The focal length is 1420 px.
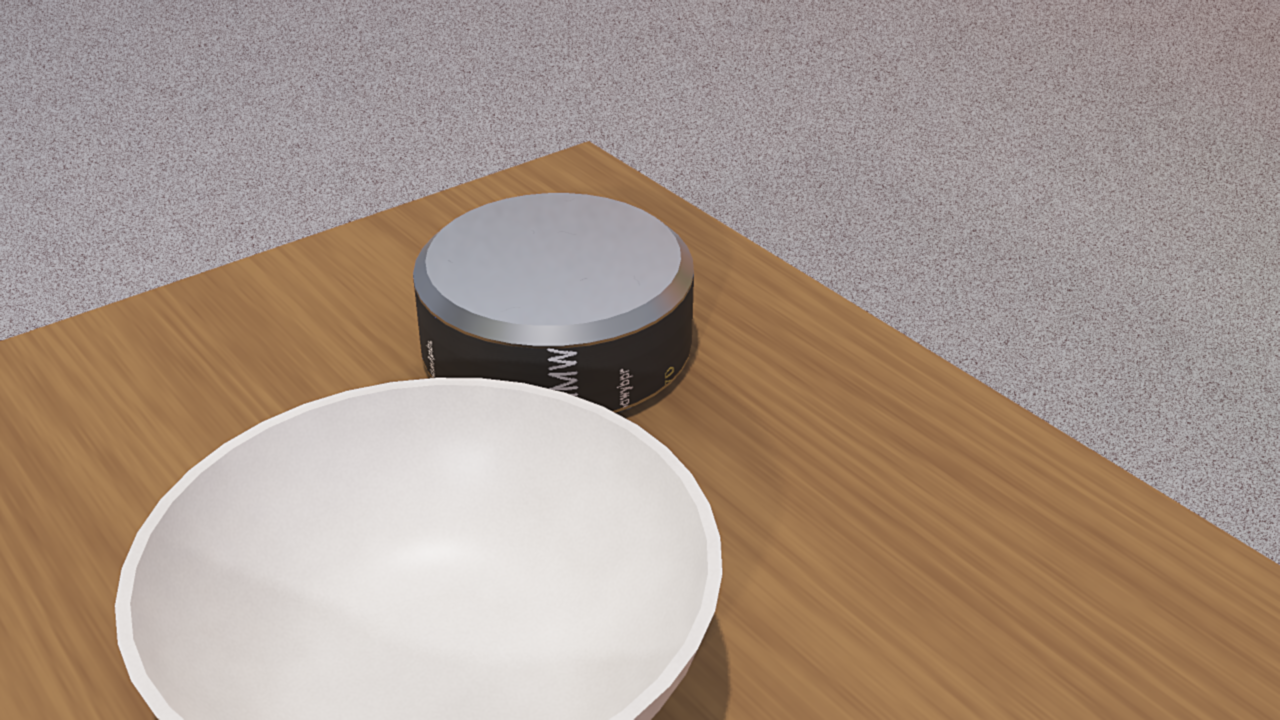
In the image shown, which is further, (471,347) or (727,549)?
(471,347)

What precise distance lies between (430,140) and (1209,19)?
1.28m

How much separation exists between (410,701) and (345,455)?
0.07 meters

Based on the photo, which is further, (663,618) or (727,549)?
(727,549)

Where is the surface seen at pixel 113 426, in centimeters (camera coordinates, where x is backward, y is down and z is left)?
(-41.7, 2.0, 15.4)

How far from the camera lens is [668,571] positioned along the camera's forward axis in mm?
334

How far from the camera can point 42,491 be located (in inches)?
15.48

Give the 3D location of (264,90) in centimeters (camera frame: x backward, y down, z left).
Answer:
(-205.0, -38.9, 54.2)

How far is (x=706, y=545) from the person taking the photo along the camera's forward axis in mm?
316

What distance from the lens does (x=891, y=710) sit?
1.087ft

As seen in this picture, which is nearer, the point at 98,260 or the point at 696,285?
the point at 696,285

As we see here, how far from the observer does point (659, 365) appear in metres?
0.42

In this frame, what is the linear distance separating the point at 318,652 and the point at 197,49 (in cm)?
200.0

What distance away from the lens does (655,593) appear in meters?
0.33

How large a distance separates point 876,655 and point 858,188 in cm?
151.8

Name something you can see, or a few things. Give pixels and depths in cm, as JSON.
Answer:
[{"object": "can", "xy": [558, 298], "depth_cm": 41.0}]

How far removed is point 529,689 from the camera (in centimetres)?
33.1

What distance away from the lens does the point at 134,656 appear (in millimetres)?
288
